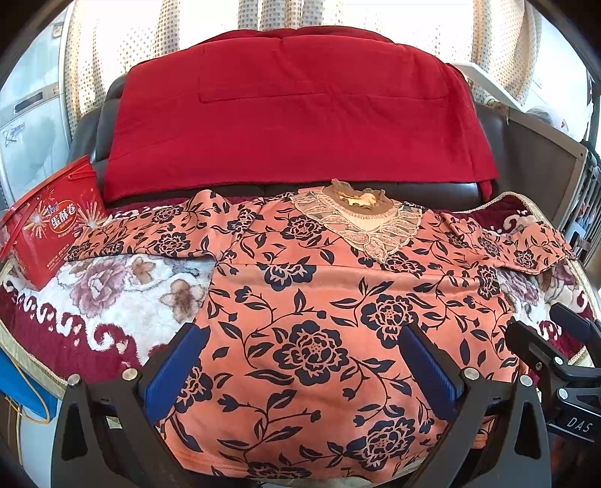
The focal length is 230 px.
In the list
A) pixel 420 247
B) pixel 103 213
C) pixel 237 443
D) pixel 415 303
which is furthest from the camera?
pixel 103 213

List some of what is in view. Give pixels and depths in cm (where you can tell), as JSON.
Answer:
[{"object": "lace collar", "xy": [383, 243]}, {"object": "red snack box", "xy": [53, 225]}, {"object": "plush red-and-cream floral blanket", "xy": [124, 297], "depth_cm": 25.8}]

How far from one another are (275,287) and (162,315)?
0.161m

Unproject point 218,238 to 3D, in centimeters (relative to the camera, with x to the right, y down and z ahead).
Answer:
(-12.8, -2.8, 34.9)

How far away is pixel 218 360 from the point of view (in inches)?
8.73

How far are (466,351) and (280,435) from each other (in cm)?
23.3

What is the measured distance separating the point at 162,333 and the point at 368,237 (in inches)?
12.92

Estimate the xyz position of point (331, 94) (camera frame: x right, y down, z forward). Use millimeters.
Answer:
(84, -419, 489)

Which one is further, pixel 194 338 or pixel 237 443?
pixel 237 443

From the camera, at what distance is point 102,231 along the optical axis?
0.377 m

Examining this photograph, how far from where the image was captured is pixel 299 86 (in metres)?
0.479

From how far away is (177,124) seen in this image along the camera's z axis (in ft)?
1.542

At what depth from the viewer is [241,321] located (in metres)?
0.257

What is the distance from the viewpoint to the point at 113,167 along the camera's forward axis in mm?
456

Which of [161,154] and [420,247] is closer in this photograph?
[420,247]

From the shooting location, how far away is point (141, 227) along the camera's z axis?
0.380 metres

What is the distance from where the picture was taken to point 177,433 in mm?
158

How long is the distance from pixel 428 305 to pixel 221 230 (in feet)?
1.083
